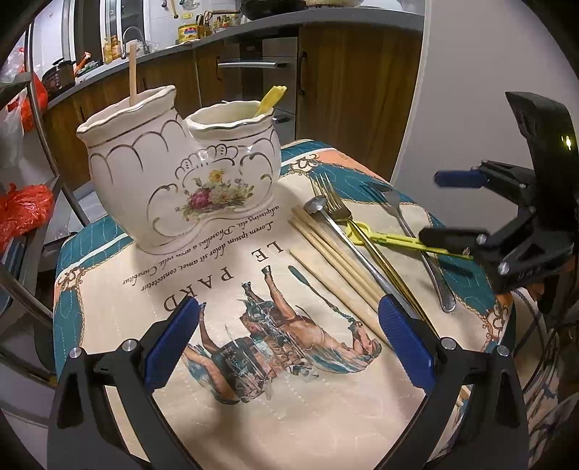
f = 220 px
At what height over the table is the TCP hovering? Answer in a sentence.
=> I'd estimate 1.1 in.
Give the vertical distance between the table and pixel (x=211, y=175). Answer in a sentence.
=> Its height is 2.3 in.
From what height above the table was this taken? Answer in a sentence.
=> It's 5.8 in up.
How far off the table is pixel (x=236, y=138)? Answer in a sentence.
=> Its height is 3.3 in.
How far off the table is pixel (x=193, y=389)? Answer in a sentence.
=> It's 0.0 in up.
